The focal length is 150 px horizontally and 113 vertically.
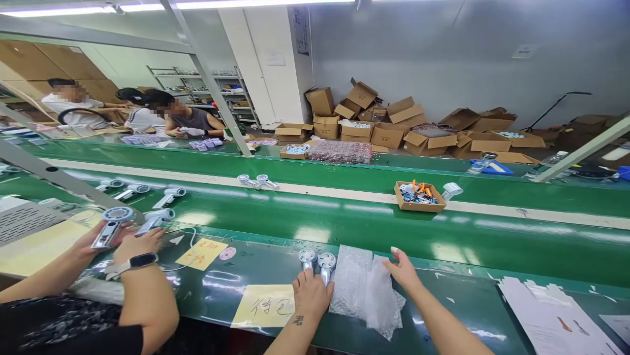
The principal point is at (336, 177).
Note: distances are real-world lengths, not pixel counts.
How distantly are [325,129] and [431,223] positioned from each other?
117.57 inches

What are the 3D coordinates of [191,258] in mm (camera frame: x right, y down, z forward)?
(-512, 382, 547)

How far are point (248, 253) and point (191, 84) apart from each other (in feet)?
16.043

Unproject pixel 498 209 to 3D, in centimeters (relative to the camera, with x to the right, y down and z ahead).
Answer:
(82.5, 21.4, 78.2)

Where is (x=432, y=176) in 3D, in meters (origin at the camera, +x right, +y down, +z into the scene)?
(0.787, -0.003, 1.256)

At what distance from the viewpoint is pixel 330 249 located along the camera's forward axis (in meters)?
0.575

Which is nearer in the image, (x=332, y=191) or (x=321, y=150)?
(x=332, y=191)

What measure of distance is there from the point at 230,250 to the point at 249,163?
3.044 ft

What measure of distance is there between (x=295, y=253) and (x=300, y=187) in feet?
1.460

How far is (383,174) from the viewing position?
124.4 centimetres

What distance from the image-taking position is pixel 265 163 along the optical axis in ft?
4.111

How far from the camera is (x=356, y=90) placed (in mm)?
3141

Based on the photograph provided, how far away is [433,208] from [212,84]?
143.1 centimetres

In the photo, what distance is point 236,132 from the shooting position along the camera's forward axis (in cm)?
104.4

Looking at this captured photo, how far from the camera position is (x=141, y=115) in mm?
1670

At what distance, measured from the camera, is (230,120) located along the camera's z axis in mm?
973

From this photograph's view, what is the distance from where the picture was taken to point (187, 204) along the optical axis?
2.611 feet

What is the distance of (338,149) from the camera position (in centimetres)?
115.0

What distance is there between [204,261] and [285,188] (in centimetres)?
48.5
